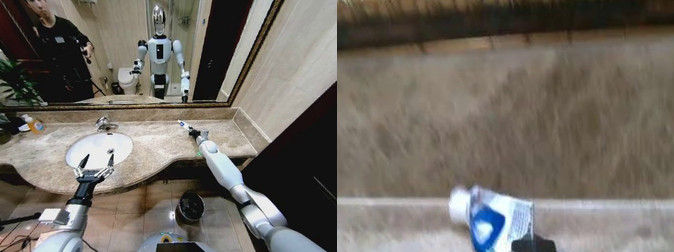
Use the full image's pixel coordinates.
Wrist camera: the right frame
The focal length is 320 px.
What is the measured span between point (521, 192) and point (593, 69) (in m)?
0.120

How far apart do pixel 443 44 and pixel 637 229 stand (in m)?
0.227

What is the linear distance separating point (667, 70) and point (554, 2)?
0.113m

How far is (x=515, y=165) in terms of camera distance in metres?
0.335

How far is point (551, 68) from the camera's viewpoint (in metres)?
0.308

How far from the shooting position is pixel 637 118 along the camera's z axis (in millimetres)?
302

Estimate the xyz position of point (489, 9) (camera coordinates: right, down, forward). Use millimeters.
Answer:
(-15, -81, 300)

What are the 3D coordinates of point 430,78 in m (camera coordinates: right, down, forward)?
(-0.076, -0.036, 0.333)

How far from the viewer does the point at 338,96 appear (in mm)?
357

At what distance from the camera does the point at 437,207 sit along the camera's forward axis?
35.1 centimetres

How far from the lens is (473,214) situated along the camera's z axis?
295mm

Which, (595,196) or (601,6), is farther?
(595,196)

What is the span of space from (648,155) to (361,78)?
0.989 feet

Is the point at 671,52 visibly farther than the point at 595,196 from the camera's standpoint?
No

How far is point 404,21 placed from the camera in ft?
1.049

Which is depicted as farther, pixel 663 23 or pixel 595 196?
pixel 595 196

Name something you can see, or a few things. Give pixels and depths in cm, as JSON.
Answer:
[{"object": "pinched tube", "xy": [492, 217], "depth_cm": 28.2}]

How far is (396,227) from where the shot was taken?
0.328 meters
